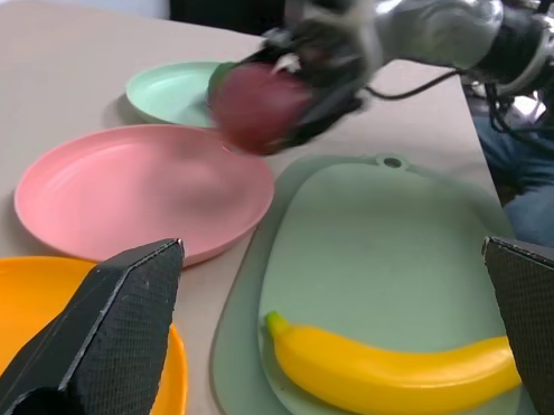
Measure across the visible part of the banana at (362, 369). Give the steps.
Physical size ~ 13.3 cm
Edge pixels: (278, 360), (516, 386)
Size in pixels = sqrt((516 - 278)**2 + (386 - 360)**2) = 239 px
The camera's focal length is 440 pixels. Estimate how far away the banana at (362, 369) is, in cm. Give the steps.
Depth = focal length * physical size / size in pixels = 440 * 13.3 / 239 = 24.5 cm
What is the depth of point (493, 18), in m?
0.337
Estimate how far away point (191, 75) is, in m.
0.594
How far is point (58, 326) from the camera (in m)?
0.064
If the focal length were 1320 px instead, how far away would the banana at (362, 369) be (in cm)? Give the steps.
Depth = focal length * physical size / size in pixels = 1320 * 13.3 / 239 = 73.5 cm
